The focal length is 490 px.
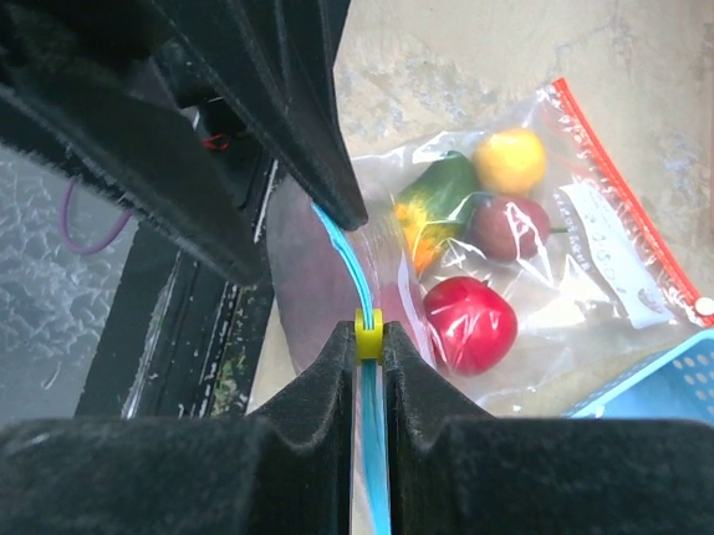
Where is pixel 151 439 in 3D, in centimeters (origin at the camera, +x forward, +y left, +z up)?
(3.4, 1.4, -1.2)

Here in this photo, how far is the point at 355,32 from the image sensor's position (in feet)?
1.726

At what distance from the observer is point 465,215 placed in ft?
1.344

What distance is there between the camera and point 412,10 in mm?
530

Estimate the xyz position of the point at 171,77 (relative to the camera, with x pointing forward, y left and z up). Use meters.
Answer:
(0.370, 0.139, 0.142)

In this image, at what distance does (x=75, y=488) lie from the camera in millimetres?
32

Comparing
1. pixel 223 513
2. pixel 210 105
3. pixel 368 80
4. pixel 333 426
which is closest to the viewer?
pixel 223 513

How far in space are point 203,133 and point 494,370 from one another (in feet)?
1.171

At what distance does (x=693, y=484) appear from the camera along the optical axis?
1.19 inches

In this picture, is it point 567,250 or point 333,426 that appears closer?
point 333,426

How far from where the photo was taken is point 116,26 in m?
0.134

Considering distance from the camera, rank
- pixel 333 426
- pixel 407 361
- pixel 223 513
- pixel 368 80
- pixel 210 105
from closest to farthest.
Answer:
pixel 223 513 < pixel 333 426 < pixel 407 361 < pixel 210 105 < pixel 368 80

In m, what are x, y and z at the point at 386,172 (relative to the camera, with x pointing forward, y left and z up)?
(0.453, -0.027, 0.088)

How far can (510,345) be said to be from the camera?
37.6cm

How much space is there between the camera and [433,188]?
41.6 cm

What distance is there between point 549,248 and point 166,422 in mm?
416

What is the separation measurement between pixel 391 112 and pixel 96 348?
35.9 cm

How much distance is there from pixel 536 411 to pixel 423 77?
0.345m

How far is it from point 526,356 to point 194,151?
347 millimetres

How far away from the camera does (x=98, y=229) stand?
47.6 cm

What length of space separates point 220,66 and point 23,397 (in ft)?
1.507

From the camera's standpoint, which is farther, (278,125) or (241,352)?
(241,352)

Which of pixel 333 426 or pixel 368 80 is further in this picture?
pixel 368 80
